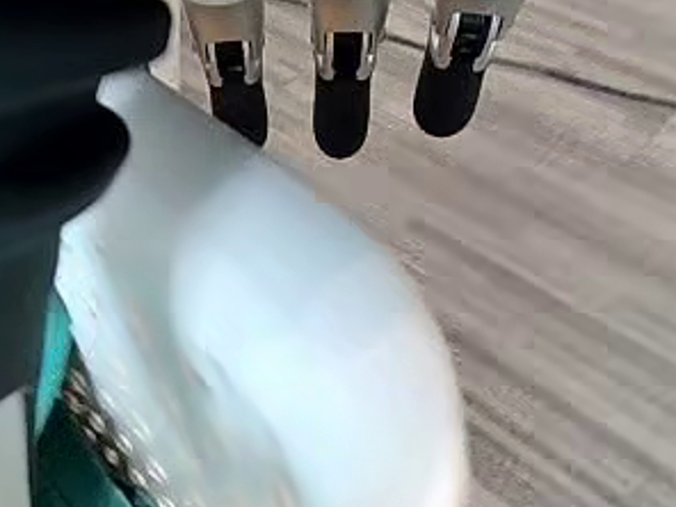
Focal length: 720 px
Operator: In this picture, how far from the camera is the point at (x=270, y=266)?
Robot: around 9.8 cm
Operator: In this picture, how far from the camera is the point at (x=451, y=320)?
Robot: around 67.7 cm
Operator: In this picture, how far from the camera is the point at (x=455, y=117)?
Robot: around 19.0 cm
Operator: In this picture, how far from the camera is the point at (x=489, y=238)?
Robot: around 74.8 cm
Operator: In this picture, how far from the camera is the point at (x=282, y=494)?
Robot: around 10.1 cm
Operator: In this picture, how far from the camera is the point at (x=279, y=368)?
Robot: around 9.4 cm
